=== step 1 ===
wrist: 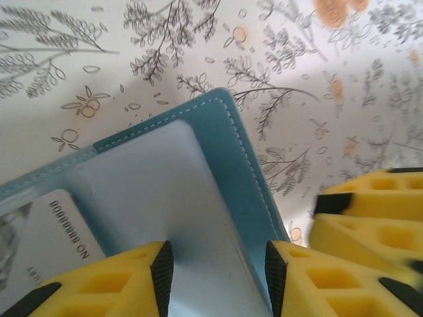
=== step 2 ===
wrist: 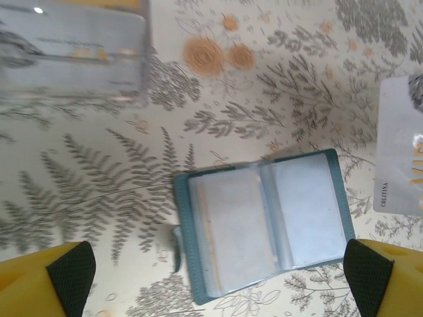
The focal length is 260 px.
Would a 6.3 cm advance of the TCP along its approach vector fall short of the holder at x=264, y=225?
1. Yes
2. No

1.

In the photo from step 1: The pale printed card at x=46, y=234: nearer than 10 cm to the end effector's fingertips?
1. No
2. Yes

2.

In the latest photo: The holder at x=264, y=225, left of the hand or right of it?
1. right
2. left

1.

